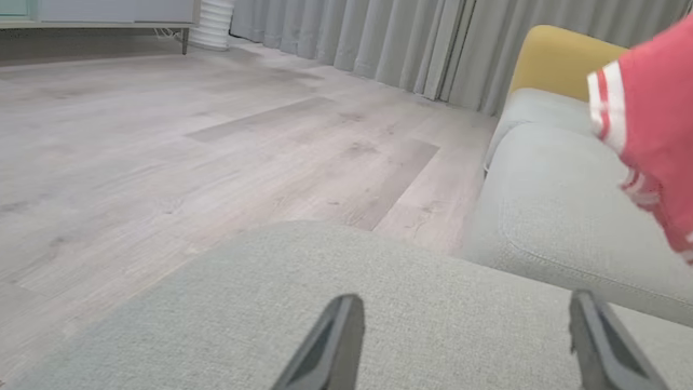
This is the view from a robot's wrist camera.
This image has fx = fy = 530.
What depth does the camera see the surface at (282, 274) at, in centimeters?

It's roughly 44.8 centimeters from the lens.

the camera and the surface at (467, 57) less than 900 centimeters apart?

Yes

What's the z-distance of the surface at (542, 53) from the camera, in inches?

Roughly 113.3 inches from the viewpoint.

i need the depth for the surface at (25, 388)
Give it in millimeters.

The depth is 319 millimeters.

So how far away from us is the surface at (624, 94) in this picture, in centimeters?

21.3 centimeters from the camera.

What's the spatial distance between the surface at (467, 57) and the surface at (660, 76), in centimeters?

About 381.3 centimeters, straight-line.

